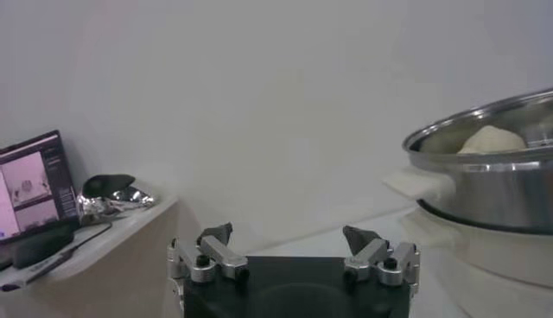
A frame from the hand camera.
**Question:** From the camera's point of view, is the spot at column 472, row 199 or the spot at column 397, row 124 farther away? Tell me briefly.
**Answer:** The spot at column 397, row 124 is the more distant one.

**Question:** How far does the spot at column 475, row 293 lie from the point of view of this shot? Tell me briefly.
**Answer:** Its depth is about 31.0 cm.

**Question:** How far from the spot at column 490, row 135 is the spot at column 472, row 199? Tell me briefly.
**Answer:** It's about 19.1 cm.

